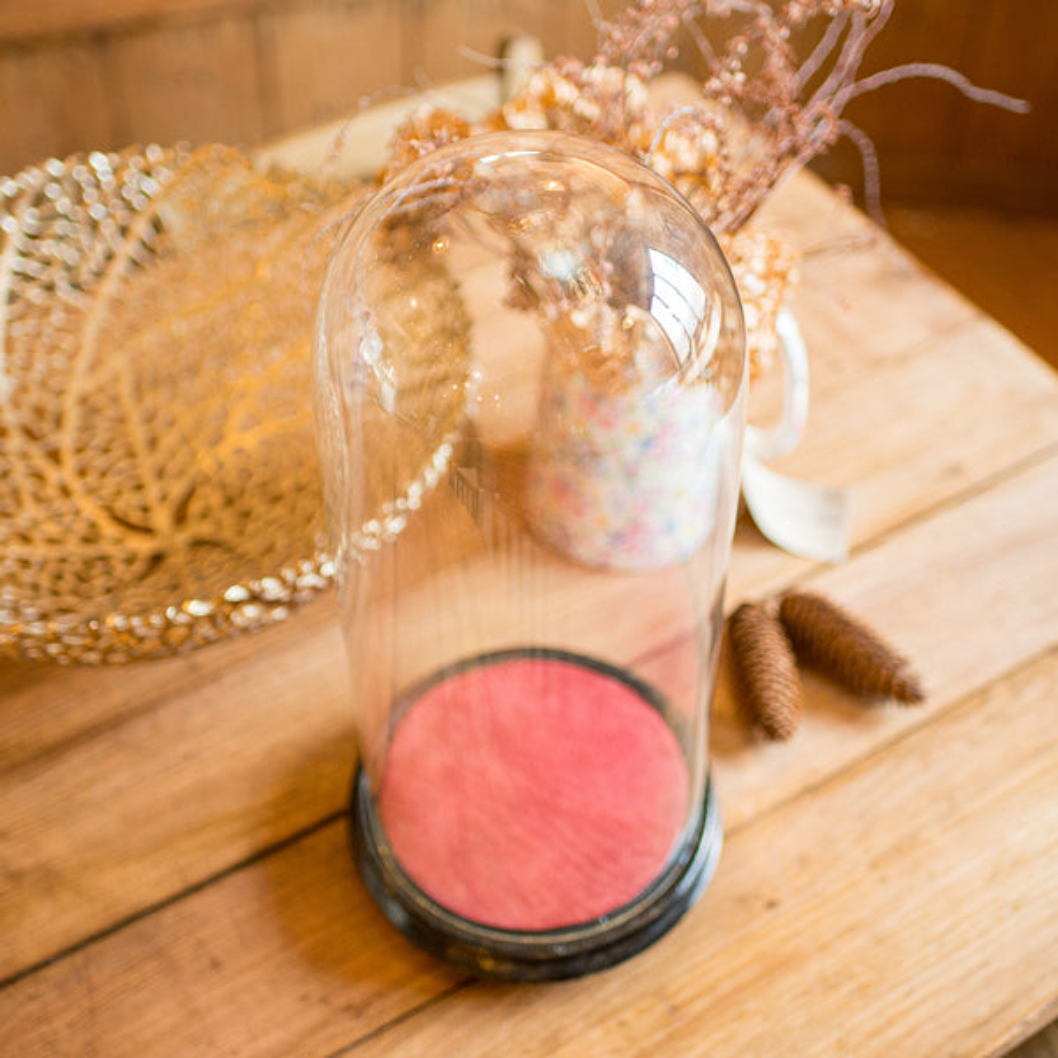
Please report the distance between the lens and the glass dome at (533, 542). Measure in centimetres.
80.1 cm
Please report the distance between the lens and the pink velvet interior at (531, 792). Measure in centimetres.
82.4 cm
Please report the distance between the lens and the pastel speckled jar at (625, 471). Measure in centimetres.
85.6 cm
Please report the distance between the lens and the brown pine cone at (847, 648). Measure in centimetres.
88.3 cm
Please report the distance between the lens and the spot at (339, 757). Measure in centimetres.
87.3 cm
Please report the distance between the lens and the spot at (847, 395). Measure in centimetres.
103.7 cm
